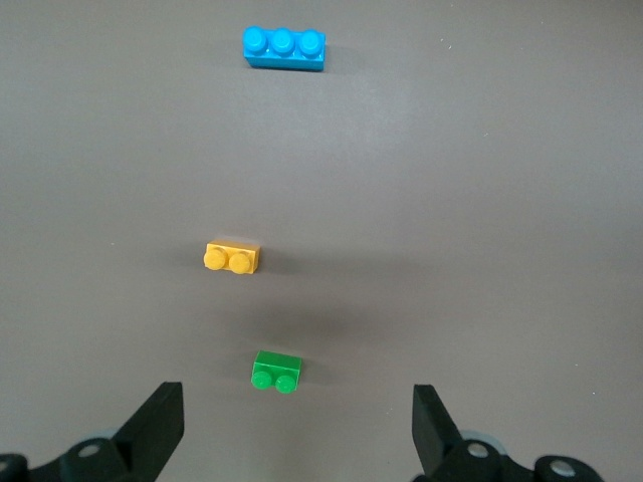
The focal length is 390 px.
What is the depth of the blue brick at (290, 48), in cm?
45.3
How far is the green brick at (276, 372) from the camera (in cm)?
52.9
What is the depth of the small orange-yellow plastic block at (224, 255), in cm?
47.1
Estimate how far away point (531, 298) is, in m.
0.547
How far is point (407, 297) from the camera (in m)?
0.546
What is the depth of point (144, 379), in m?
0.566
